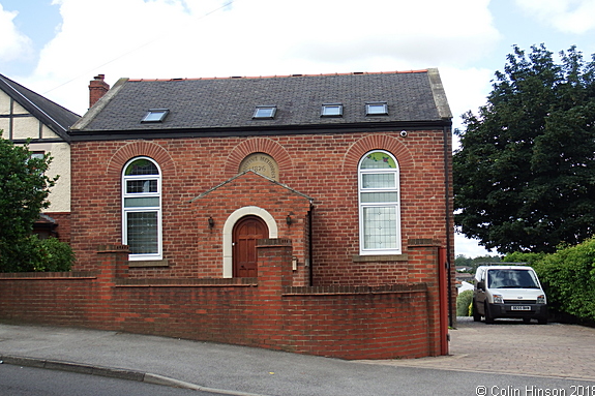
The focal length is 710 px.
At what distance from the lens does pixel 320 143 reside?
18.6 m

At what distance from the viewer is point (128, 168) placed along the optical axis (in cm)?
1906

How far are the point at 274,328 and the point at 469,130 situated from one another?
25.0 metres

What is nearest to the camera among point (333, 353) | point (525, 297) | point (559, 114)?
point (333, 353)

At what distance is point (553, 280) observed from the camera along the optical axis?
20.6m

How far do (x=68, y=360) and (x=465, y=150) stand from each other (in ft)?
88.6

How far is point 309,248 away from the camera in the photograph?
18157mm

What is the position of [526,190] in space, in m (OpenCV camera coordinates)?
(9.81, -0.31, 30.57)

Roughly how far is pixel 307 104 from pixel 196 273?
565cm

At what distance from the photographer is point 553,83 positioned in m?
32.1

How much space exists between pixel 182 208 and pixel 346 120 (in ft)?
16.0

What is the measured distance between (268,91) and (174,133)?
3680 mm

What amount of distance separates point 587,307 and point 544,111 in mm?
15402

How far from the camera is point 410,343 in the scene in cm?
1144

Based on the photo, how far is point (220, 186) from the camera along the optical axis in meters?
17.2

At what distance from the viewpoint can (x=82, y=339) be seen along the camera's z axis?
444 inches

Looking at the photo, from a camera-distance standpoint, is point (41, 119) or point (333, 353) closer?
point (333, 353)

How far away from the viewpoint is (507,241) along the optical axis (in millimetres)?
31539

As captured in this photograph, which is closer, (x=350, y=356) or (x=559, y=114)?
(x=350, y=356)

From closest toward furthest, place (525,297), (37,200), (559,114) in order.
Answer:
(37,200) → (525,297) → (559,114)

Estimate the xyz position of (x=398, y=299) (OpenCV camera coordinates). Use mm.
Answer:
(1617, 1617, 11362)

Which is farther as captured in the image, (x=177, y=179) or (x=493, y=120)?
(x=493, y=120)

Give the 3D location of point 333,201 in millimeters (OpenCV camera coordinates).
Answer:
(935, 80, 18391)
